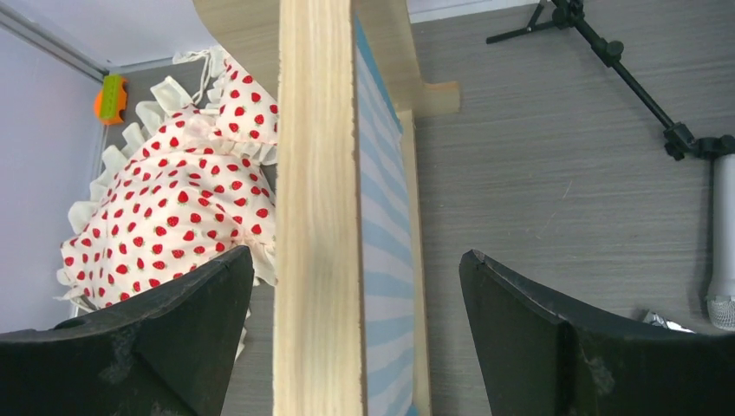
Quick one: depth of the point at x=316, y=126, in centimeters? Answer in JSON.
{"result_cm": 22.7}
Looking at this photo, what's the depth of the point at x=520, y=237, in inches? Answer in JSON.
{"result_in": 21.0}
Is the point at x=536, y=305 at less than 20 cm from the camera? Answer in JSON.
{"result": true}
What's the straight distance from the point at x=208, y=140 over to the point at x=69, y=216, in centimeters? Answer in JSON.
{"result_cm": 35.6}
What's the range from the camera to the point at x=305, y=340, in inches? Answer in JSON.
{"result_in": 7.9}
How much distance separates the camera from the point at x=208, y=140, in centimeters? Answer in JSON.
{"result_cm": 63.6}
